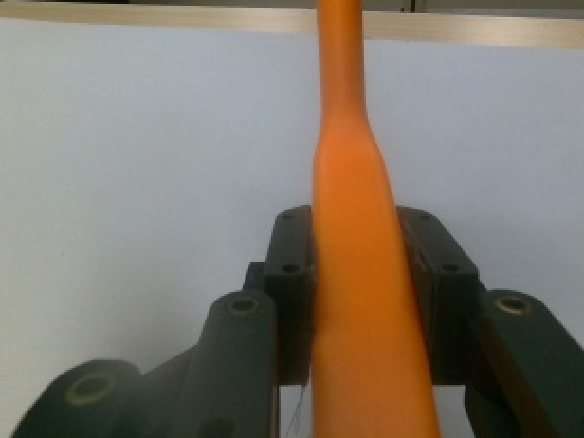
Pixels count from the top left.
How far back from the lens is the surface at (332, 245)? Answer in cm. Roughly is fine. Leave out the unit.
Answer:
9
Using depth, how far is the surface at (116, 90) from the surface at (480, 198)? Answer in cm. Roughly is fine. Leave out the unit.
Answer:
28
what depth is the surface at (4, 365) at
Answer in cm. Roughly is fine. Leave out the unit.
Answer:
18
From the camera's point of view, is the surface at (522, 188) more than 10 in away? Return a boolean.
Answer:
false
